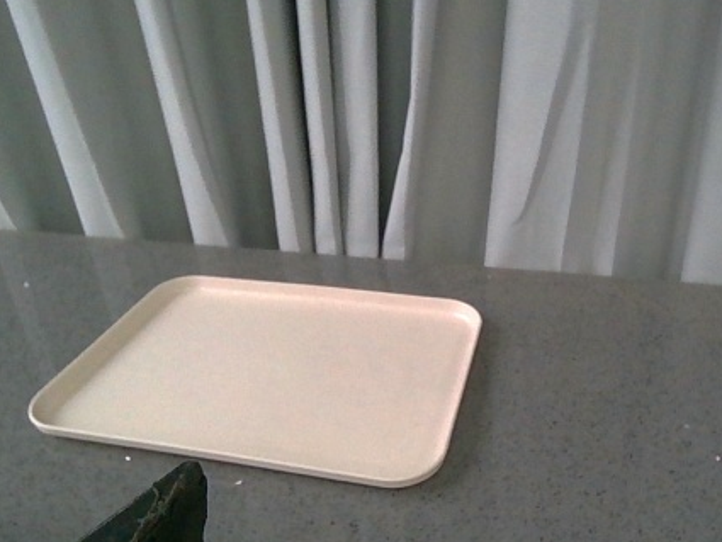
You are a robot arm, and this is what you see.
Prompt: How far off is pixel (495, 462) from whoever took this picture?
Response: 431 mm.

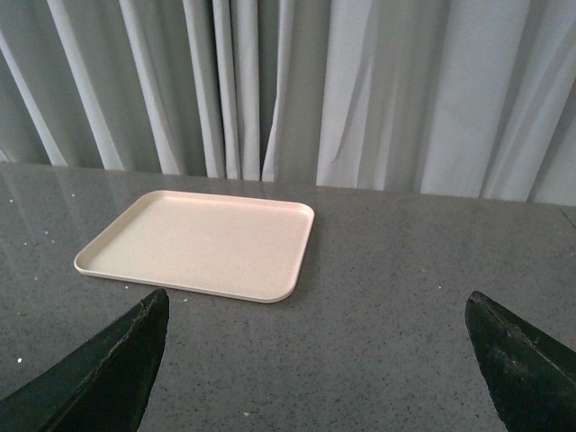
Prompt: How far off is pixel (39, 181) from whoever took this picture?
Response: 716 mm.

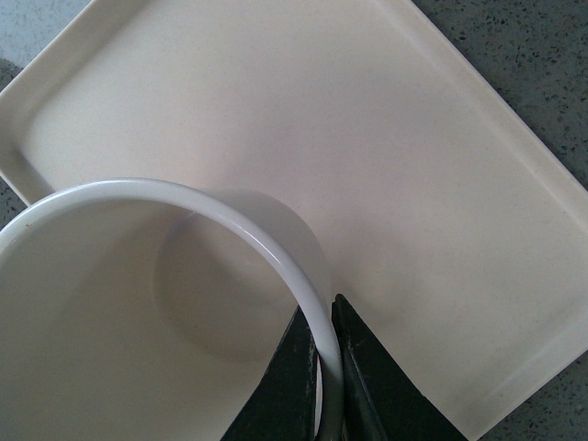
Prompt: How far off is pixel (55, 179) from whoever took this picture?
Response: 204 mm.

